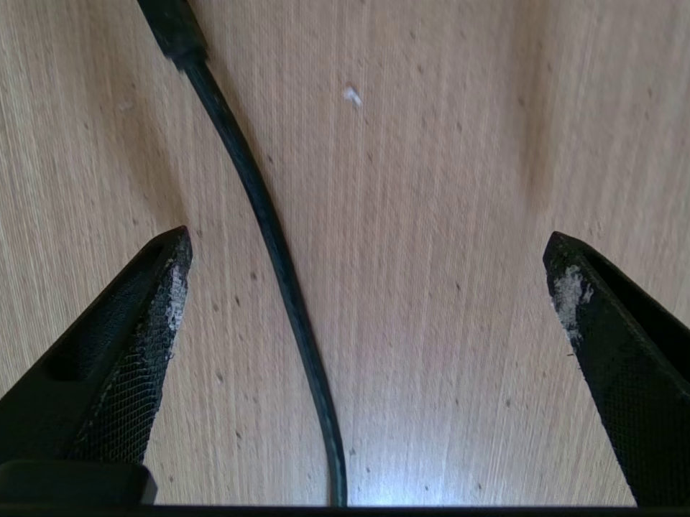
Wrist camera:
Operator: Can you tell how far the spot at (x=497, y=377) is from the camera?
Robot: 5.6 in
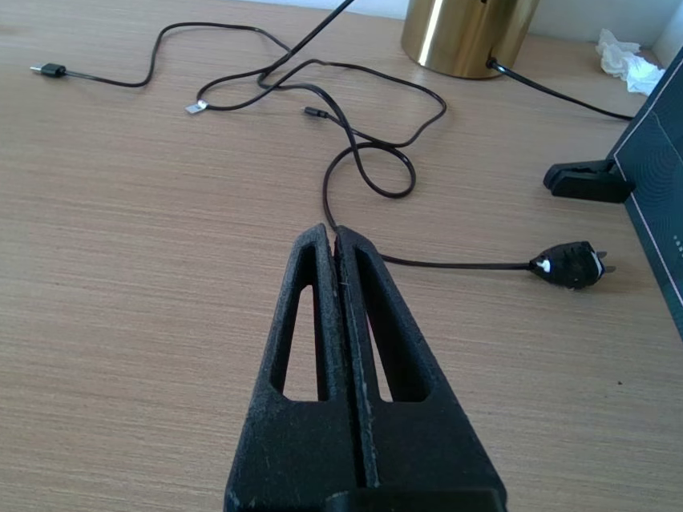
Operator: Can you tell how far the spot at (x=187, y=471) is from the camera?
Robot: 9.7 in
